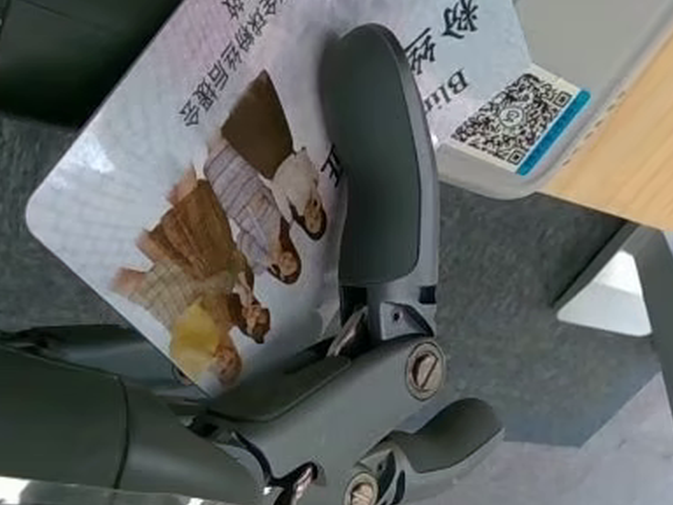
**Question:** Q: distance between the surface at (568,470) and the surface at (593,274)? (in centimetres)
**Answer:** Close to 65.6 centimetres.

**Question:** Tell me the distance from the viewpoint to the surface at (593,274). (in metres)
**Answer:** Around 1.315 metres.

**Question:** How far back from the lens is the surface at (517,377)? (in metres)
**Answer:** About 1.503 metres from the camera.

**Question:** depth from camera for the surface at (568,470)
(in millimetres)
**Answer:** 1761 millimetres, roughly.

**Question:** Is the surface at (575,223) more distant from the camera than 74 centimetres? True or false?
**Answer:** true

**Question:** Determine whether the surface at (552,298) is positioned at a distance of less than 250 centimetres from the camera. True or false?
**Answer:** true

